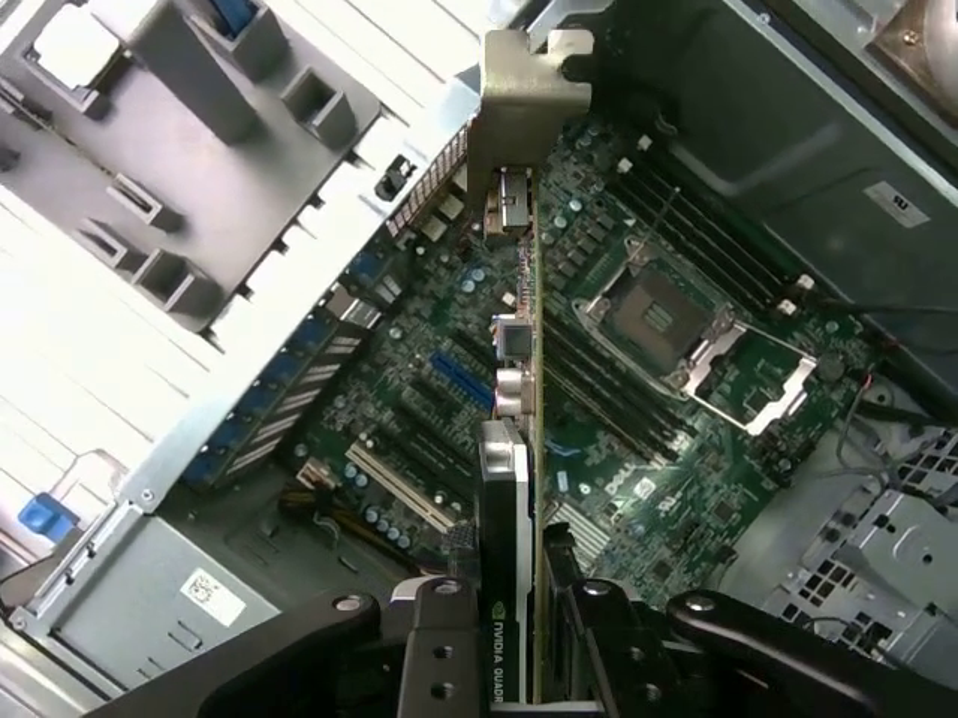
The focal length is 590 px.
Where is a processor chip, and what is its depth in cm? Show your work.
Pixel: (650, 314)
Opposite edges: (615, 284), (692, 346)
Span in pixels = sqrt((692 - 615)^2 + (346 - 284)^2) = 99 px
Real span ≈ 6.7 cm
Depth = focal length * real span / span in pixels = 590 * 6.7 / 99 = 39.9 cm
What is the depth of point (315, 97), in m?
0.386
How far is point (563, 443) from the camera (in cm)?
40.1
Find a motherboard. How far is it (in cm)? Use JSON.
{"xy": [696, 380], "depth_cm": 39.1}
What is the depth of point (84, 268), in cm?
40.8
